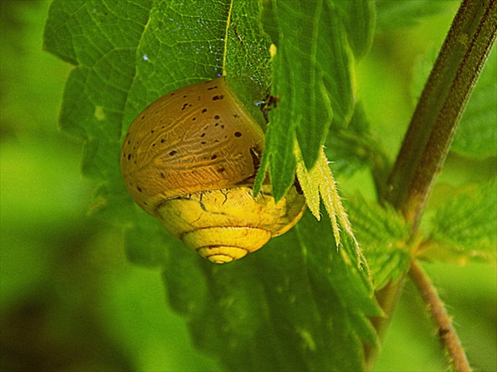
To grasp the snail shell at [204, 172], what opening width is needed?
0.019 m

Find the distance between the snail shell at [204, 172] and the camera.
0.101 m

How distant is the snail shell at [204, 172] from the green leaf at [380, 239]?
0.027 m

